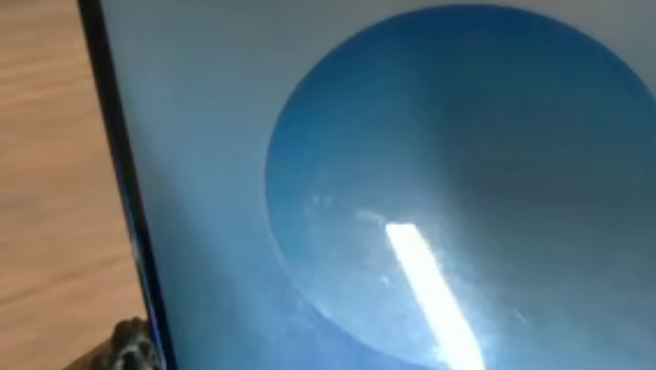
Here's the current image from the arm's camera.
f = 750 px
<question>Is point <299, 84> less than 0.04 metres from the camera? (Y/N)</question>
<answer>N</answer>
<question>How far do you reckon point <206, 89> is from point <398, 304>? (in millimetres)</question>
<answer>approx. 32 millimetres</answer>
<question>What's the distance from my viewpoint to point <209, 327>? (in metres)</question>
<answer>approx. 0.094 metres</answer>
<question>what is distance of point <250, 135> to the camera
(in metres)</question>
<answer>approx. 0.081 metres</answer>
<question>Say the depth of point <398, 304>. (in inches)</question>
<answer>approx. 3.5 inches</answer>
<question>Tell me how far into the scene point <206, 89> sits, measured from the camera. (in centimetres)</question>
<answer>approx. 8.0 centimetres</answer>
